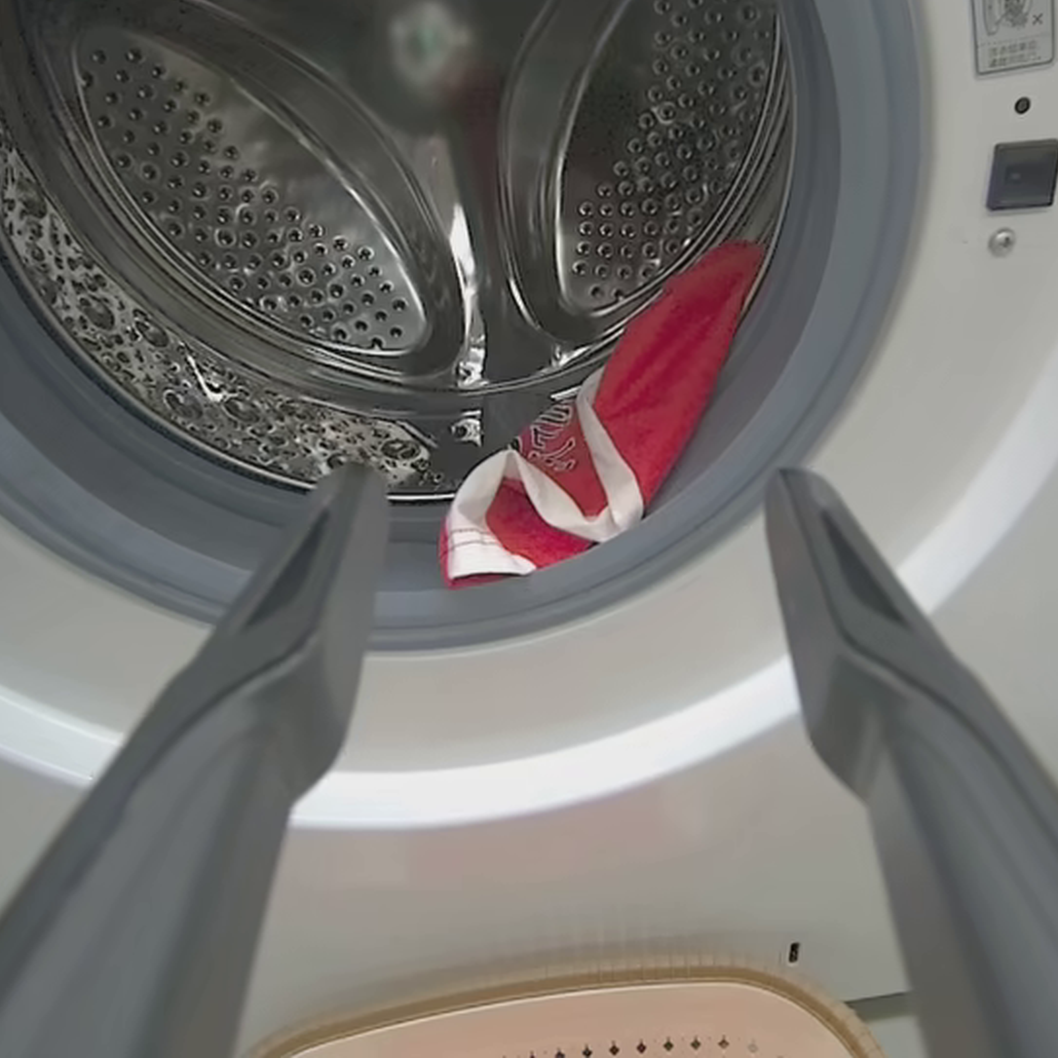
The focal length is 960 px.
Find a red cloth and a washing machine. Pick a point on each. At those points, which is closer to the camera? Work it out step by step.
Red cloth: at (562, 490), depth ≈ 31.5 cm
Washing machine: at (86, 67), depth ≈ 58.7 cm
Comparison: 31.5 < 58.7
Answer: red cloth
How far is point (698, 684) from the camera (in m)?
0.352
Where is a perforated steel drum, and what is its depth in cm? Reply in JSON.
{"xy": [380, 90], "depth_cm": 60.5}
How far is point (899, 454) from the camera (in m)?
0.308
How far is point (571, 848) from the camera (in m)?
0.392
